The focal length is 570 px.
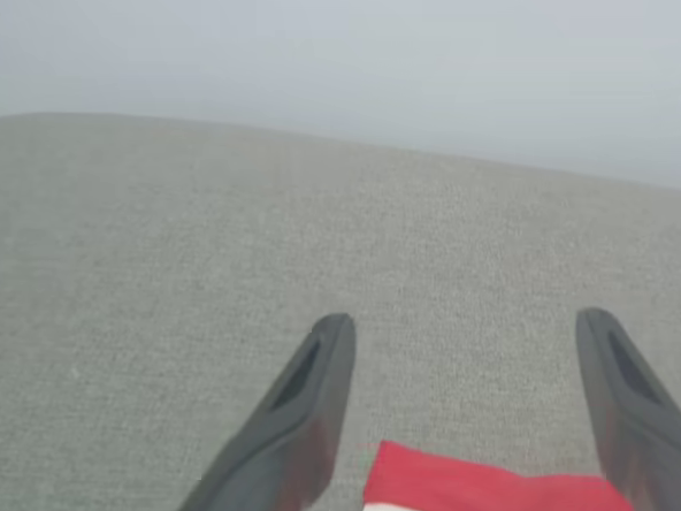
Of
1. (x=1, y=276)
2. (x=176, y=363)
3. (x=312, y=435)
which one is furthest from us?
(x=1, y=276)

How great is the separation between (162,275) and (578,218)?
0.270 m

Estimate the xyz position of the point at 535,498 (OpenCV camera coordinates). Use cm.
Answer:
(7.7, 9.9, 21.4)

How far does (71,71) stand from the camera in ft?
2.184

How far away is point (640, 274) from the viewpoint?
333mm

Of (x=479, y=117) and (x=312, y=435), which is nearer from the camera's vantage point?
(x=312, y=435)

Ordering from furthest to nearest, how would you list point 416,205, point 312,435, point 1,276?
point 416,205 → point 1,276 → point 312,435

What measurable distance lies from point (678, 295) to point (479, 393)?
159 mm

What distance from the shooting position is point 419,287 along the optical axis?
0.322 meters

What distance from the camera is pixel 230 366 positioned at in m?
0.282

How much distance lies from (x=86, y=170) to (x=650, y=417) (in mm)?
413

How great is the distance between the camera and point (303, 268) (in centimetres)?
33.4

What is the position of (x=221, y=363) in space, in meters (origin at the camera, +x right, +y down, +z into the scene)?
(-0.053, 0.050, 0.283)

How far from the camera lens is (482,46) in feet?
1.847

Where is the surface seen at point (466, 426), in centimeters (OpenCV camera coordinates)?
(5.5, 7.8, 24.9)

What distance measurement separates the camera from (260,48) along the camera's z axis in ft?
2.006

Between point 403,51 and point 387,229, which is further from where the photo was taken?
point 403,51

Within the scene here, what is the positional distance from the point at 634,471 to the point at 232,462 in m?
0.053

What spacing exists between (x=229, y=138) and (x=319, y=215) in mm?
129

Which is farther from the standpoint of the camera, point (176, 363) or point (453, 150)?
point (453, 150)

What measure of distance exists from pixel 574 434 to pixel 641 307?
4.28 inches

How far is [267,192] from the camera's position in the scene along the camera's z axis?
400 millimetres

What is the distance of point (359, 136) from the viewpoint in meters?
0.647
